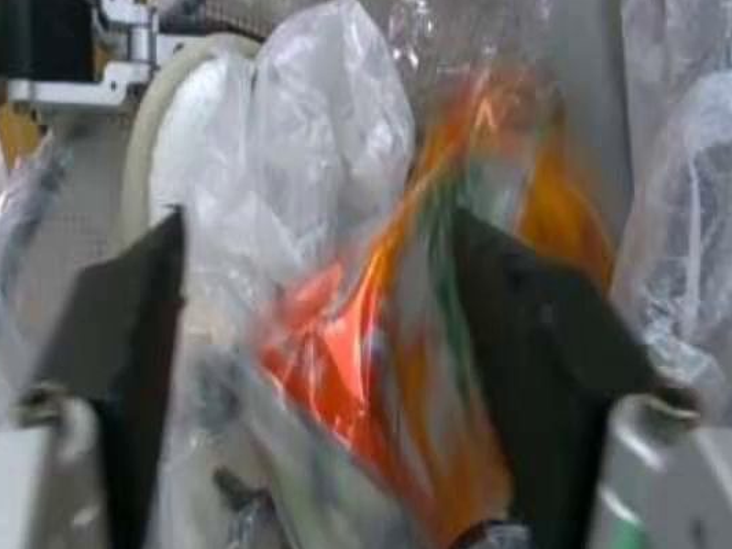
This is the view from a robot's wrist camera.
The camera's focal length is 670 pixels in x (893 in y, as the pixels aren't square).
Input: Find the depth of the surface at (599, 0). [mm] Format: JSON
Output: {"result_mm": 194}
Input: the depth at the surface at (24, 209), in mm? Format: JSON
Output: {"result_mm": 223}
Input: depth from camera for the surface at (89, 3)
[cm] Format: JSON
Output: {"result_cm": 22.2}
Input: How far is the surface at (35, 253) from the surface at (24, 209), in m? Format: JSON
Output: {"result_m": 0.013}
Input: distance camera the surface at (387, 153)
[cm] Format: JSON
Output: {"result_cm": 18.1}
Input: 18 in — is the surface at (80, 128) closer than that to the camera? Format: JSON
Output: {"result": true}
